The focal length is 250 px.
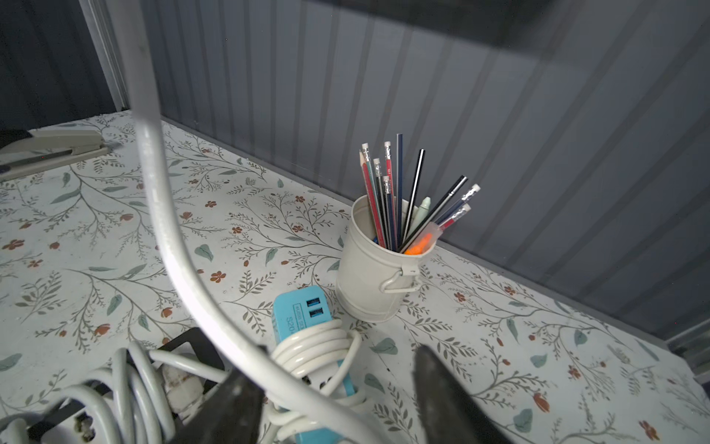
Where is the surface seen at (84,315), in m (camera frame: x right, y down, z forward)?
(-0.263, 0.093, 0.252)

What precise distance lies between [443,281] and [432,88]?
0.855ft

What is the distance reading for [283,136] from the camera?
512mm

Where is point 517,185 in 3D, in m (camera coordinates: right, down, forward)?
(0.256, -0.045, 0.367)

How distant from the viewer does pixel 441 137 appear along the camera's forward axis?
1.246ft

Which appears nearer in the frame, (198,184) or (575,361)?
(575,361)

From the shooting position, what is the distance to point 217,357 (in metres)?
0.212

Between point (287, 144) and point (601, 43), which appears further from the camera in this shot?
point (287, 144)

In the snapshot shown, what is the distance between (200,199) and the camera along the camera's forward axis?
0.404 m

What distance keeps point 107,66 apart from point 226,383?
2.701ft

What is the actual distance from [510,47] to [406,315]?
330 millimetres

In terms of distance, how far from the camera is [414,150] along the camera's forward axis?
408 mm

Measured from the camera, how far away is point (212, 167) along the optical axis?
477mm

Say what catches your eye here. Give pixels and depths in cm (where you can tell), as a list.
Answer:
- blue power strip [303, 311]: 22.4 cm
- pencil cup [377, 269]: 24.2 cm
- cord [161, 215]

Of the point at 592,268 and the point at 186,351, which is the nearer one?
the point at 186,351

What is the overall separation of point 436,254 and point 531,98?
0.768ft

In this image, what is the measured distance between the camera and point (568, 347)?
0.321 metres

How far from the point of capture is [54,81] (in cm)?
52.0
